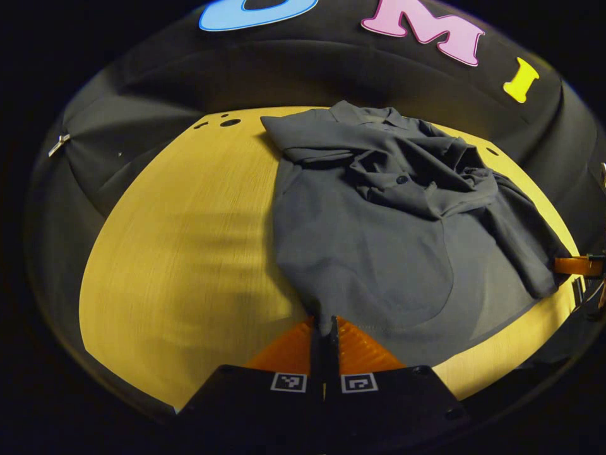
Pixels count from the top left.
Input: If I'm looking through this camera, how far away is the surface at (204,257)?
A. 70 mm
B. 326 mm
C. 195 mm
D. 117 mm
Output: C.
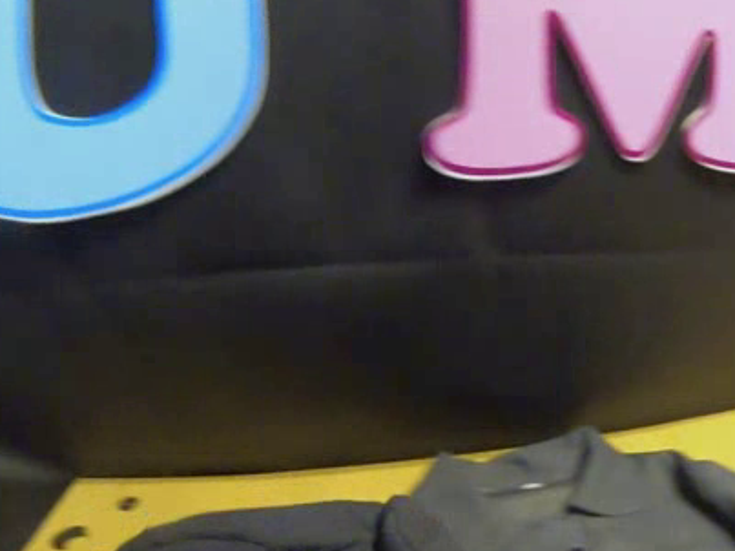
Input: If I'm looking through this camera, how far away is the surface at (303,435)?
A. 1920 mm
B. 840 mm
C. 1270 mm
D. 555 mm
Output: D.
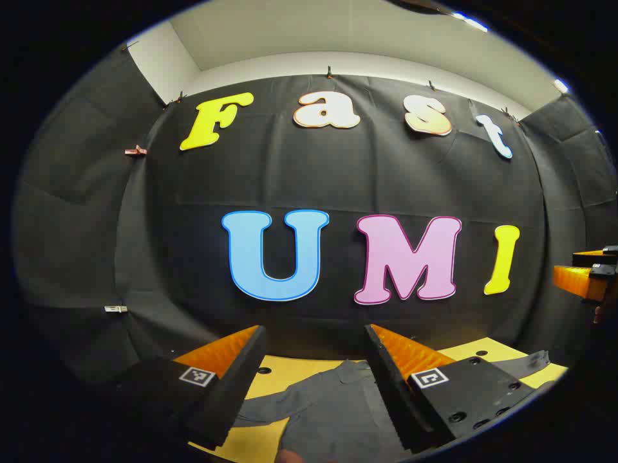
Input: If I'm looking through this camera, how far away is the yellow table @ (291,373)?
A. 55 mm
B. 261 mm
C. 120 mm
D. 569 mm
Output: D.
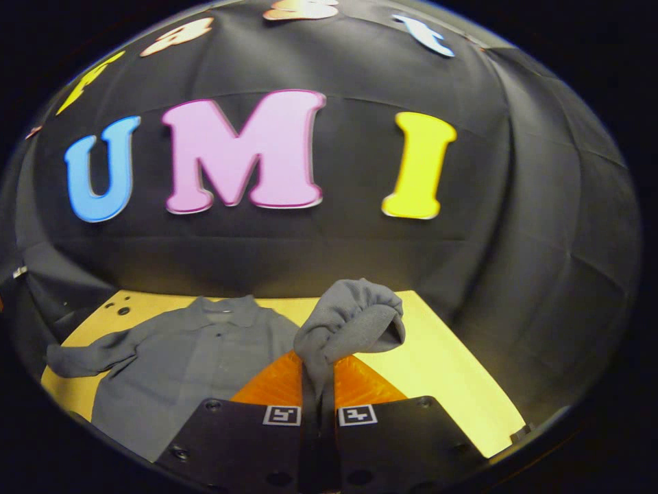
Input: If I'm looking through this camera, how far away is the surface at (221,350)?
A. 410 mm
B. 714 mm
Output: A.
